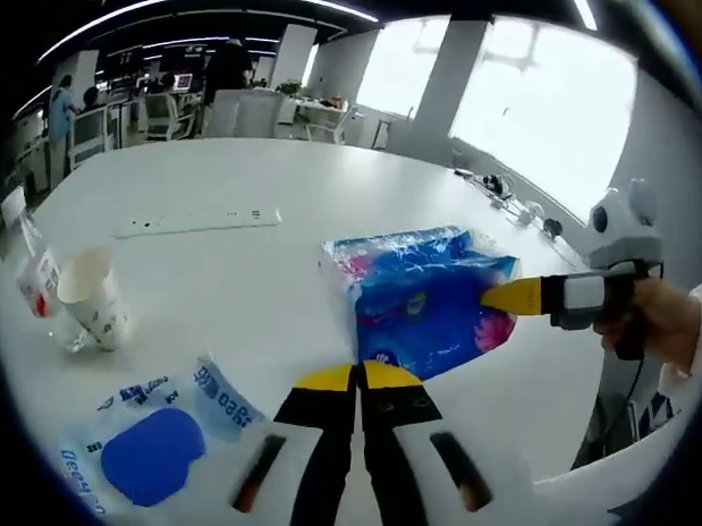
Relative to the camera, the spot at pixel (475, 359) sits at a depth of 25.9 cm.
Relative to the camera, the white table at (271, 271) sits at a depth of 29.1 cm.
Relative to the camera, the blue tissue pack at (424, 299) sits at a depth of 14.0 cm.
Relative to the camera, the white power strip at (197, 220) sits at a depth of 32.6 cm.
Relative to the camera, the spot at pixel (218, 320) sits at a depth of 21.8 cm.
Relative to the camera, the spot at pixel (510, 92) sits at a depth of 148.1 cm.
